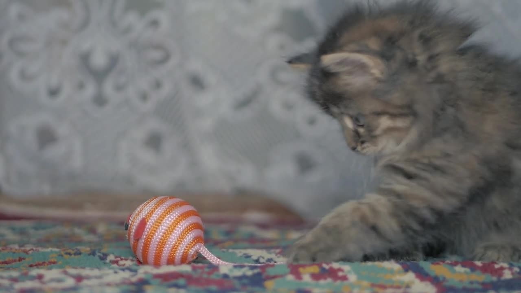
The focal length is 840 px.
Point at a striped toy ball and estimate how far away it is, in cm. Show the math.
Position in the image: (165, 231)
Endpoints: (125, 227), (202, 233)
Size in pixels = sqrt((202 - 125)^2 + (233 - 227)^2) = 77 px
True size: about 4.6 cm
Distance = focal length * true size / size in pixels = 840 * 4.6 / 77 = 50.2 cm
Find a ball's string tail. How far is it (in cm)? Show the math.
Position in the image: (220, 261)
Endpoints: (197, 250), (283, 263)
Size in pixels = sqrt((283 - 197)^2 + (263 - 250)^2) = 87 px
True size: about 5.2 cm
Distance = focal length * true size / size in pixels = 840 * 5.2 / 87 = 50.2 cm
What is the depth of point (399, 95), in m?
0.543
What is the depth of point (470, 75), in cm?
55.1
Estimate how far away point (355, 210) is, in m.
0.518
